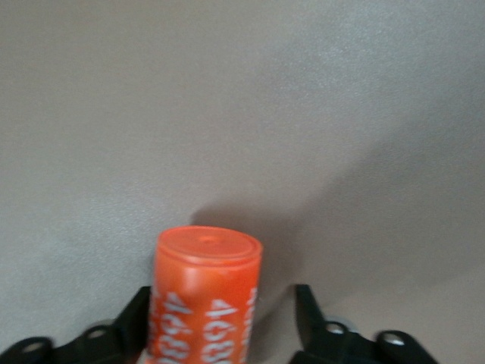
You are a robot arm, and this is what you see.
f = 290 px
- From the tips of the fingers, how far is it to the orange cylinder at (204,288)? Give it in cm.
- Around 6.8 centimeters.
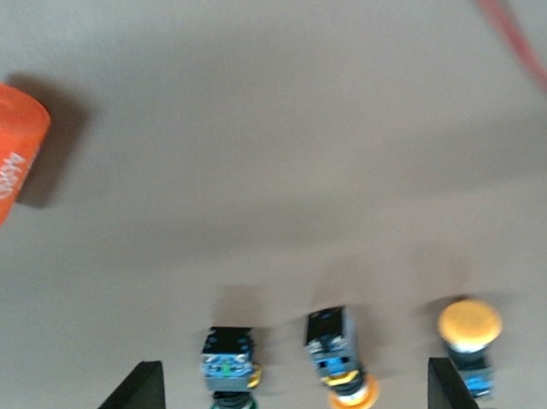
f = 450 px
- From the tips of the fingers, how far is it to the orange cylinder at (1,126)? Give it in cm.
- Around 20.4 centimeters.
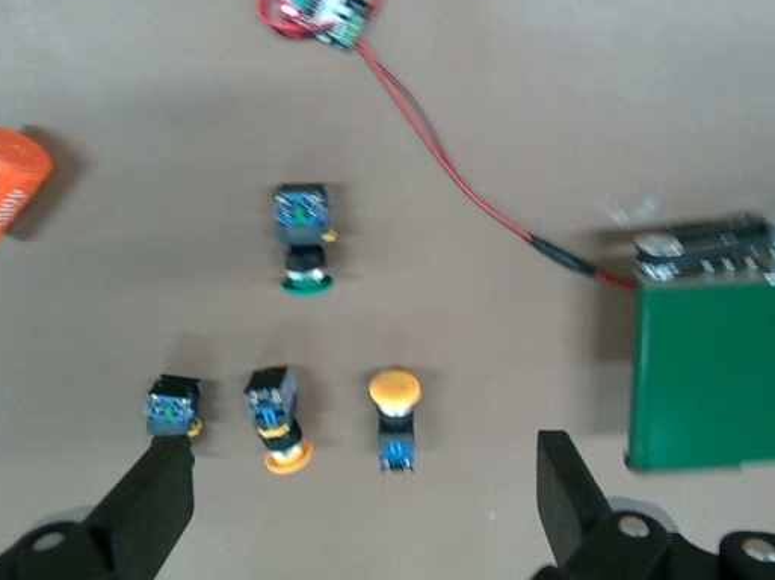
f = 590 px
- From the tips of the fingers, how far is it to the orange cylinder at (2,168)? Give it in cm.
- Around 34.5 centimeters.
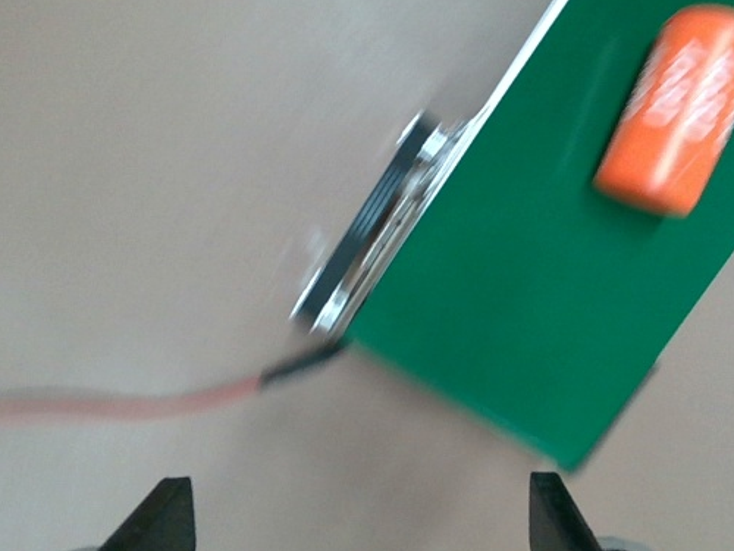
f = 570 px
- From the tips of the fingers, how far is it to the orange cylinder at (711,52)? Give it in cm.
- Around 23.9 centimeters.
